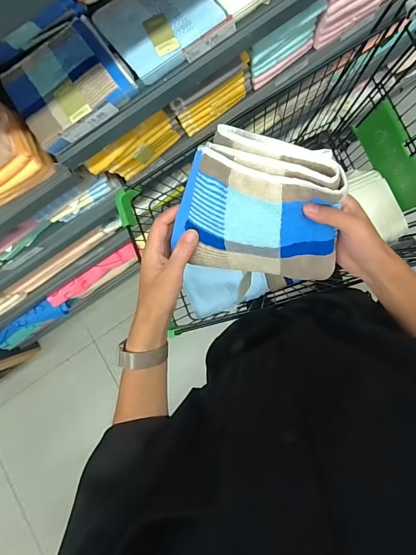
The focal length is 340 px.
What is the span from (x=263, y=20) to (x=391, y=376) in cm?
59.4

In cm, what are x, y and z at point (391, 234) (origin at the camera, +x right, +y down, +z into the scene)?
(48.7, -11.5, 83.6)

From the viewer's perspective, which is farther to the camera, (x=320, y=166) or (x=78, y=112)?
(x=78, y=112)

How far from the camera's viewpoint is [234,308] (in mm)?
868

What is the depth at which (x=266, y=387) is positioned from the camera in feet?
1.22

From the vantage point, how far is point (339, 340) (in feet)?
1.24

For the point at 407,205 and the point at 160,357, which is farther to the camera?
the point at 407,205

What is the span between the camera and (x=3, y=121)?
61.4 centimetres

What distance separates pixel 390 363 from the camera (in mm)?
325

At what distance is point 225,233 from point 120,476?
275mm

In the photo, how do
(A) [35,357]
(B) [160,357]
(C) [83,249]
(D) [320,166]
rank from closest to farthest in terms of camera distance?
(D) [320,166] → (B) [160,357] → (C) [83,249] → (A) [35,357]

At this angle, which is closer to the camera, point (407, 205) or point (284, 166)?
point (284, 166)

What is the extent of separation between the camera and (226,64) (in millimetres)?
615

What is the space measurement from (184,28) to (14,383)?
6.181ft

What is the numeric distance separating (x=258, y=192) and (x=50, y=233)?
31.91 inches

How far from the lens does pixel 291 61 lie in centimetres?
75.7

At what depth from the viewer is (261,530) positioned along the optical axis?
25.0 cm

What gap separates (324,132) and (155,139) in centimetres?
60.9

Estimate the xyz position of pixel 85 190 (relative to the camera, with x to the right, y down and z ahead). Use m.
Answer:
(-0.282, -0.217, 0.836)

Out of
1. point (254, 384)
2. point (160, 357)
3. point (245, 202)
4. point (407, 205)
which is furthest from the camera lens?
point (407, 205)

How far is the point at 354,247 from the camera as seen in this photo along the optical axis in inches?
13.16

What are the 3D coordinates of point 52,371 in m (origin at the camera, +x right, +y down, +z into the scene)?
(-0.751, 0.429, 2.000)

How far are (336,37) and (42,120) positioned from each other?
690 mm
